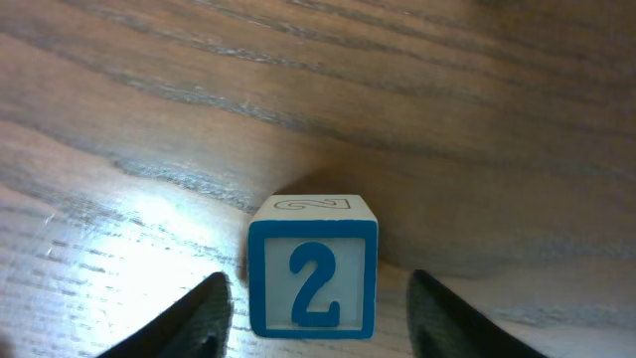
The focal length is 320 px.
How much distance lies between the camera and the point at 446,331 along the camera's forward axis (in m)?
0.064

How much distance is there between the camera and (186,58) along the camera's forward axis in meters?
0.098

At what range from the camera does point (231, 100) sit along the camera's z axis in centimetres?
9.9

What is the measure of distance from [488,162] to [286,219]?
69 mm

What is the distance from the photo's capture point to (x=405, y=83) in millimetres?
98

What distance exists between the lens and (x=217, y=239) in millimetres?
105

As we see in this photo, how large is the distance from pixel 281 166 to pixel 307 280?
0.131ft

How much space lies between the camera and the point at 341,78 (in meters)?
0.098

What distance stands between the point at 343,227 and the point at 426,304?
2.8 cm

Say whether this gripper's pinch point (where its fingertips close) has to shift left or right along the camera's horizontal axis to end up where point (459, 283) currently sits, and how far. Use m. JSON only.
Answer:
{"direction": "right", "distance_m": 0.048}

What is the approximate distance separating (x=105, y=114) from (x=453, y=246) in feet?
0.388

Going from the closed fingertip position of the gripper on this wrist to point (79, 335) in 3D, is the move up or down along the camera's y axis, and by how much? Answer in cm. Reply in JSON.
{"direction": "down", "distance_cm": 1.9}

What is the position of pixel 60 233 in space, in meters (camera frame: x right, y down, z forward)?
(-0.084, 0.018, 0.105)

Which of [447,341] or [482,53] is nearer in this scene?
[447,341]

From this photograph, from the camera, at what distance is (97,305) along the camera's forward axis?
0.354ft

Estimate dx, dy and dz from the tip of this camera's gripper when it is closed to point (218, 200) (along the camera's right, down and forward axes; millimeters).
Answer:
(-31, -27, 8)

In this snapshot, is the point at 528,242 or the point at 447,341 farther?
the point at 528,242

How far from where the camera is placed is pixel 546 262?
0.345 ft

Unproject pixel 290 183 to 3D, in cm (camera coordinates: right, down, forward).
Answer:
(-0.8, 0.2, 10.2)

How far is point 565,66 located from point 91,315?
0.173m

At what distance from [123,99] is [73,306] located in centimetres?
7.2

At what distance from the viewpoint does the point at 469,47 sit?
0.318 feet

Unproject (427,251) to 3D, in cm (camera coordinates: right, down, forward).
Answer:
(3.7, 2.4, 10.5)

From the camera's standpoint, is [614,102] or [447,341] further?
[614,102]

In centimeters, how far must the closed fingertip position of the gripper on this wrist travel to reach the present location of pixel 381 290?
2.5
